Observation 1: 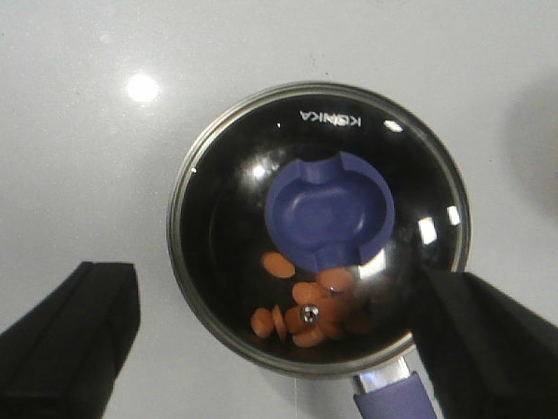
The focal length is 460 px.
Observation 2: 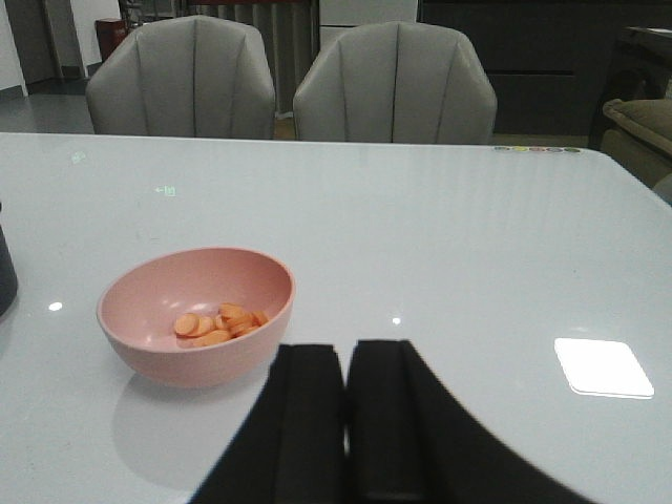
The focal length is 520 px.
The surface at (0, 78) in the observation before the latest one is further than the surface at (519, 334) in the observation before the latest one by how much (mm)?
The surface at (0, 78) in the observation before the latest one is farther by 291 millimeters.

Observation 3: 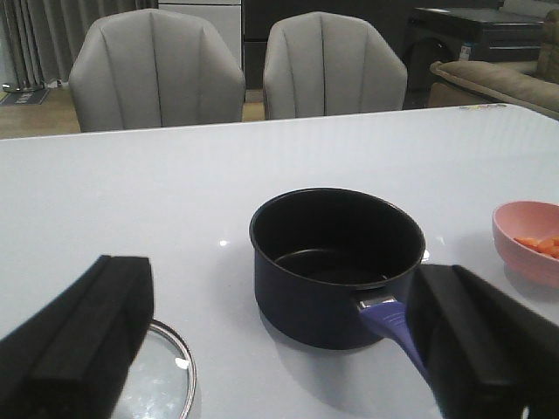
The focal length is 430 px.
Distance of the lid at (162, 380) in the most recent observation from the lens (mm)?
Roughly 370 millimeters from the viewpoint.

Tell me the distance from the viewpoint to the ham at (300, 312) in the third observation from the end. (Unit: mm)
About 252 millimeters from the camera.

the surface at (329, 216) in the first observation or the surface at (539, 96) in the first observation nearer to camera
The surface at (329, 216) in the first observation, I think.

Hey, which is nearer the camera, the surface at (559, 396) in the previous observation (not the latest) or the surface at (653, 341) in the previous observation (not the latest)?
The surface at (559, 396) in the previous observation (not the latest).

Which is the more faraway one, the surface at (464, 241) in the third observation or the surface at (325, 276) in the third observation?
The surface at (464, 241) in the third observation is farther.

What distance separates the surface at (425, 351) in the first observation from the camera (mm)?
Roughly 98 millimeters.

